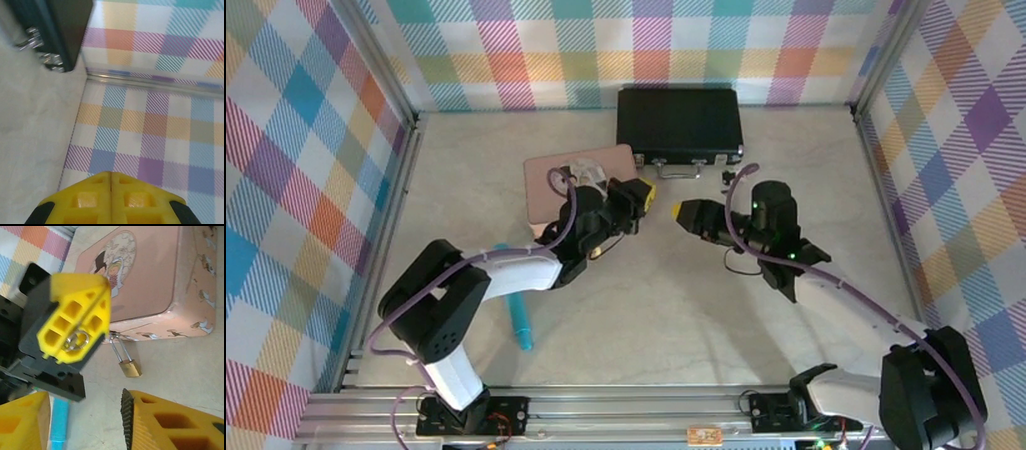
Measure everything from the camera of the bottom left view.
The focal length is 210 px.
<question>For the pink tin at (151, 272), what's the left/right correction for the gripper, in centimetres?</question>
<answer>7.9 centimetres to the right</answer>
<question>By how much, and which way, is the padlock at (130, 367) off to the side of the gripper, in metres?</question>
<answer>0.070 metres to the right</answer>
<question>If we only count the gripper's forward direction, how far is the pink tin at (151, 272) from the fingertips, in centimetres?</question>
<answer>Approximately 18.7 centimetres</answer>
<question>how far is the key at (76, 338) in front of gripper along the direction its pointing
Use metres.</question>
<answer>Approximately 0.057 metres</answer>
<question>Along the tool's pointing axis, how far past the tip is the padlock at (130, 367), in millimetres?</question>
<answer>Approximately 191 millimetres</answer>
